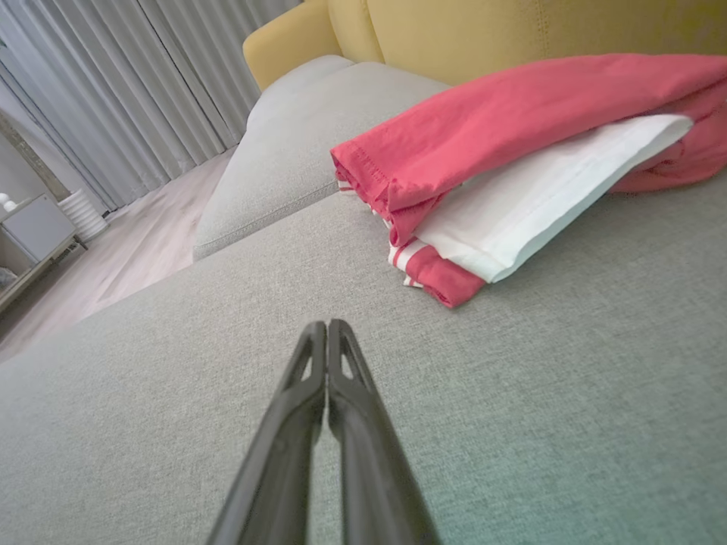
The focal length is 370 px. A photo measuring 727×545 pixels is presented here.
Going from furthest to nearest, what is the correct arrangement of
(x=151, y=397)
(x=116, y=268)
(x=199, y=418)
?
(x=116, y=268) → (x=151, y=397) → (x=199, y=418)

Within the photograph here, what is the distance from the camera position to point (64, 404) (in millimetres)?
266

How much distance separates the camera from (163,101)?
320.0cm

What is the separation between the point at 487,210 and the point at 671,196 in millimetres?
97

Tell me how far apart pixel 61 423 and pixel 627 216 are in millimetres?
394

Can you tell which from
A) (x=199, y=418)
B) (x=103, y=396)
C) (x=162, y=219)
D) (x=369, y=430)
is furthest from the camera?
(x=162, y=219)

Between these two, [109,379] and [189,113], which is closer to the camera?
[109,379]

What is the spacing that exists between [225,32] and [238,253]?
3.453m

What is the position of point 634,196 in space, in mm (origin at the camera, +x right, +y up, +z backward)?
(148, 41, -221)

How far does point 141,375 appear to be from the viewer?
0.833ft

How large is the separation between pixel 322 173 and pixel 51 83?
12.487 feet

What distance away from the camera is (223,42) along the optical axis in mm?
3085

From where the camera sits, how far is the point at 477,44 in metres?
0.626

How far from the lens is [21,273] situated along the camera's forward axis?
2.155 metres

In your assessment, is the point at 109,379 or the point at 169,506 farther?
the point at 109,379

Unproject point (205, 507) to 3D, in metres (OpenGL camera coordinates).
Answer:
(-0.073, -0.109, -0.157)

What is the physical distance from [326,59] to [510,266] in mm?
2276

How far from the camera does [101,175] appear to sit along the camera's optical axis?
11.106ft

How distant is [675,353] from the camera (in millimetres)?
147

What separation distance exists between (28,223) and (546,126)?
3029mm

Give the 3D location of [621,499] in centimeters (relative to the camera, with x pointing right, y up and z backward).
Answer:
(8.2, -7.2, -11.8)

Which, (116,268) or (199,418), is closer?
(199,418)

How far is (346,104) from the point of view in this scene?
2.654ft
